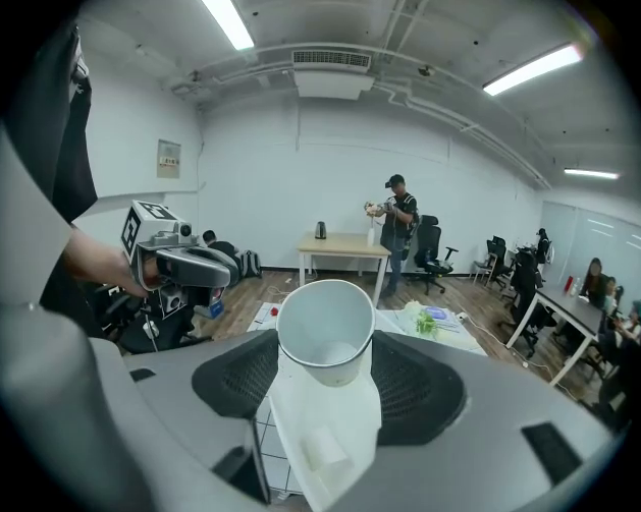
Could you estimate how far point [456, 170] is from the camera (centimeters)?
204.7 centimeters.
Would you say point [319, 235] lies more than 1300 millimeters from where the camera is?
Yes.
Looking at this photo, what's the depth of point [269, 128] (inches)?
77.5 inches.
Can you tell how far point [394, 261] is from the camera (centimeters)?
191.7 centimeters.
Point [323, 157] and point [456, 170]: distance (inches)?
95.5 inches.
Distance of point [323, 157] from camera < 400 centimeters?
Yes.
